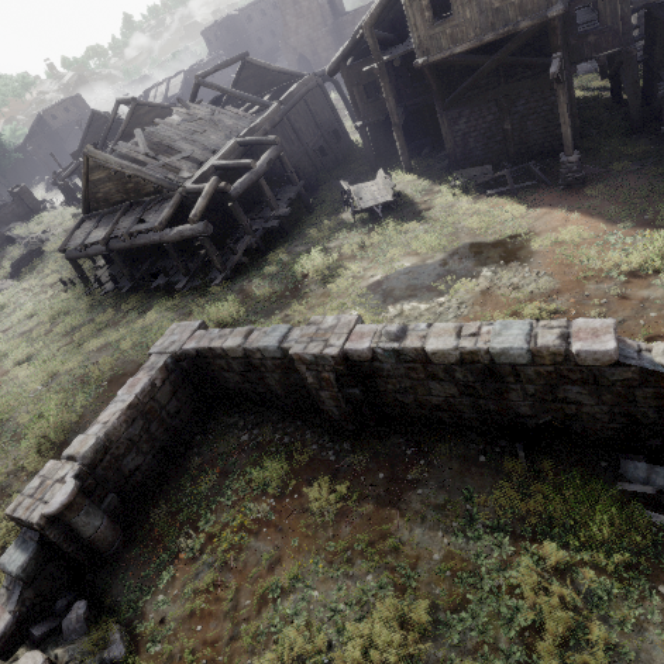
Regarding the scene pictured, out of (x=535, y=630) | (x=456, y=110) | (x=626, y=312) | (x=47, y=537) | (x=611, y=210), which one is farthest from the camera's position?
(x=456, y=110)

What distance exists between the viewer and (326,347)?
965 centimetres

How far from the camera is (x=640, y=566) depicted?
7315 mm

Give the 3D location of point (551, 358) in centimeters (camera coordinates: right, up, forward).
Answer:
(363, -39, 781)

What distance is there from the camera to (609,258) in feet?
42.6

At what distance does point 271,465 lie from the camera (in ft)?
34.8

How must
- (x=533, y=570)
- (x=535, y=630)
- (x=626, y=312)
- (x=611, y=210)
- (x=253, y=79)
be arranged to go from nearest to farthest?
(x=535, y=630) < (x=533, y=570) < (x=626, y=312) < (x=611, y=210) < (x=253, y=79)

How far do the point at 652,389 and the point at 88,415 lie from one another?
14636mm

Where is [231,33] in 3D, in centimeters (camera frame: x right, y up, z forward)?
(-1312, 3918, 5451)

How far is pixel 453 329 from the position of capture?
8.78m

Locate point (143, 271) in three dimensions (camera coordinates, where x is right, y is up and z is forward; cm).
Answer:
(-945, 310, 2177)

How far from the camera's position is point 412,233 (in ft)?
59.2

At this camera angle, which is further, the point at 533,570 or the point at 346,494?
the point at 346,494

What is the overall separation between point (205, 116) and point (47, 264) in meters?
15.5

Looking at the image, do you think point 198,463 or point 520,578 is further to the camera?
point 198,463

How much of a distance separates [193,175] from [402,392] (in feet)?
52.2

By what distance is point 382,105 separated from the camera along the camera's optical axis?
23057mm

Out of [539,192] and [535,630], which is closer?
[535,630]

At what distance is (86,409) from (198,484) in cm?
591

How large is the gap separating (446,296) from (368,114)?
565 inches

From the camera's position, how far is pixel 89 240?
73.4 feet

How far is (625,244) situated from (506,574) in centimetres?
1030

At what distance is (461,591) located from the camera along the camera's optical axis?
767cm
